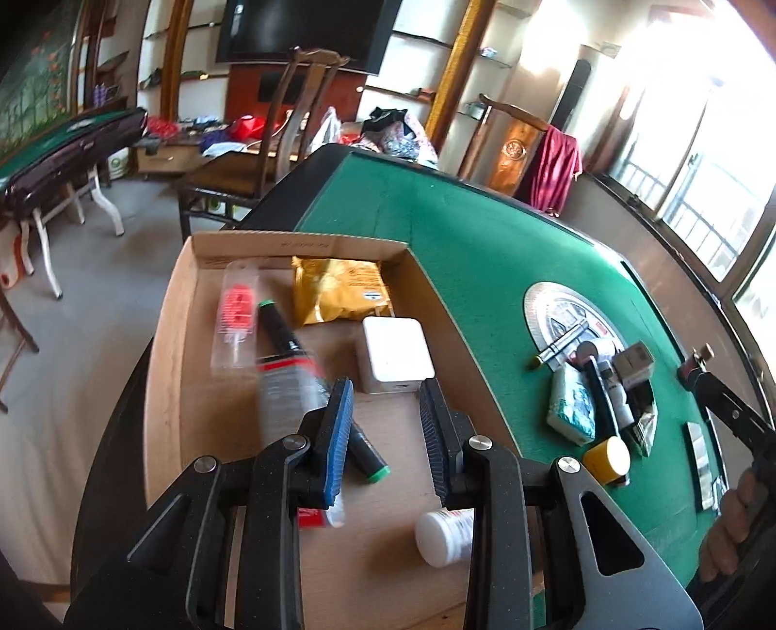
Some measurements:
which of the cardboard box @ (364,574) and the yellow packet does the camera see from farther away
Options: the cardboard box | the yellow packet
the yellow packet

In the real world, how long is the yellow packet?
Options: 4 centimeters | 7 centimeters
7 centimeters

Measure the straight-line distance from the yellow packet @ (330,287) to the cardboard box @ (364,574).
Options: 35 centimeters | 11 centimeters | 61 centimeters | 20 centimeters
20 centimeters

